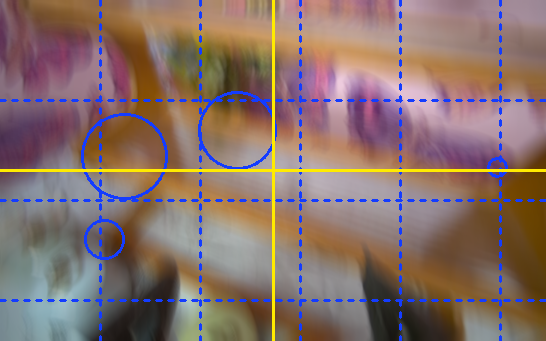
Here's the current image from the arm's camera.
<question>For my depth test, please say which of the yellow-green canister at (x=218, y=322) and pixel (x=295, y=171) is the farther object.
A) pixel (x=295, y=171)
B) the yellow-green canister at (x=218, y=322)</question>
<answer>A</answer>
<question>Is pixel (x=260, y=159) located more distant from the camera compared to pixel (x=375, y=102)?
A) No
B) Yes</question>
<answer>A</answer>
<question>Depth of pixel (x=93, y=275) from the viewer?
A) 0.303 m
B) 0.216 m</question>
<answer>B</answer>
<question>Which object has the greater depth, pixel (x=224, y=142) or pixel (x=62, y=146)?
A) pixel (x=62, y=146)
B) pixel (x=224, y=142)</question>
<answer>A</answer>
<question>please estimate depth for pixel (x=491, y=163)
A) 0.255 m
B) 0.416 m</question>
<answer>B</answer>
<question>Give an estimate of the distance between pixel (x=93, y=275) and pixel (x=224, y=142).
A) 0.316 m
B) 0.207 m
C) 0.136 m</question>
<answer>B</answer>
